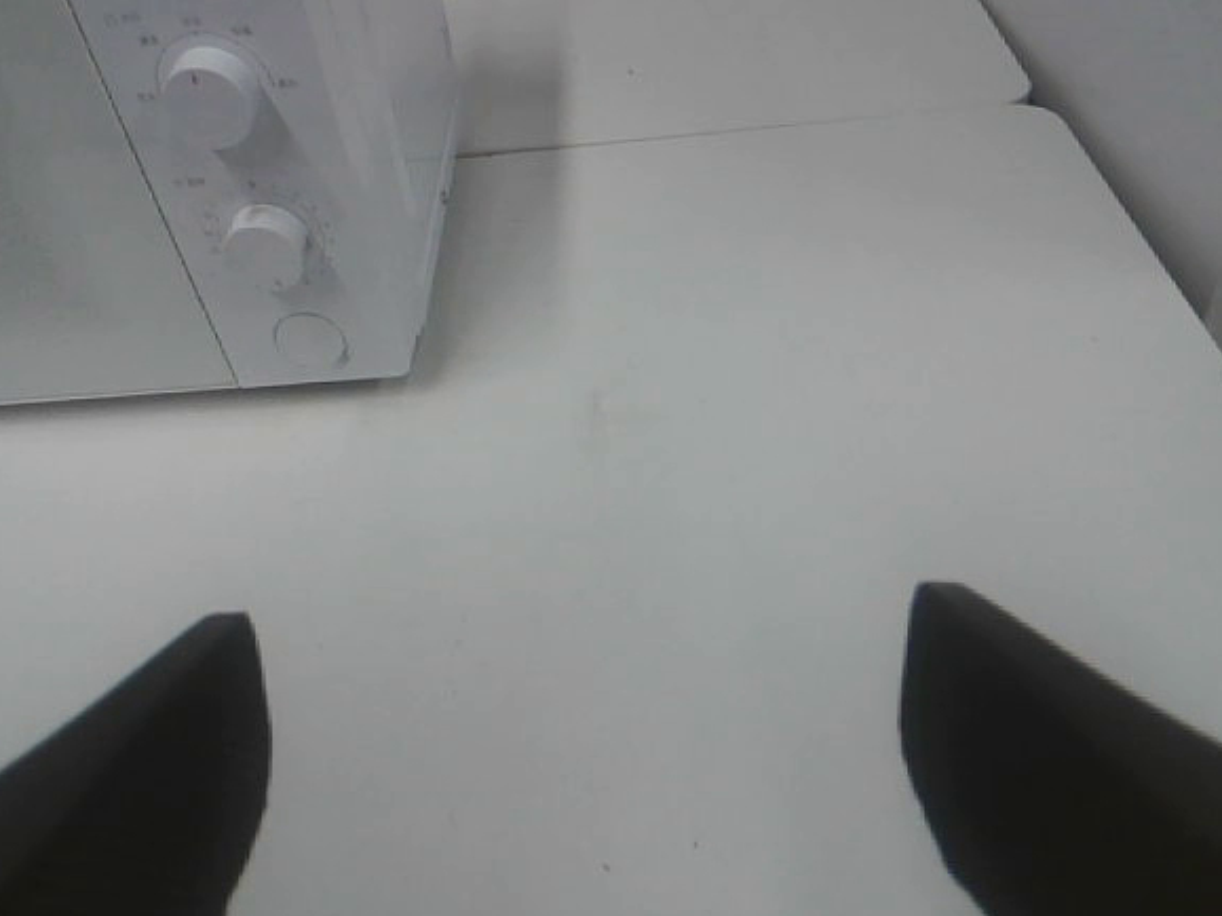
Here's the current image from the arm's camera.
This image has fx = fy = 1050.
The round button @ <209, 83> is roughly 3.9 cm across.
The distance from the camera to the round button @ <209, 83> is 41.6 cm.
